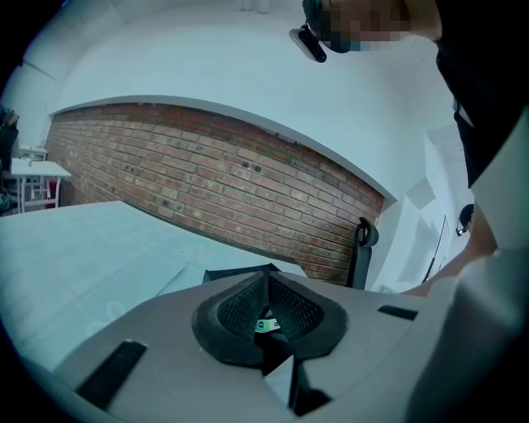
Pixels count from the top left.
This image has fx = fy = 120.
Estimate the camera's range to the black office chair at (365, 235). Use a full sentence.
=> Relative to the camera, the black office chair at (365, 235) sits at a depth of 610 mm.
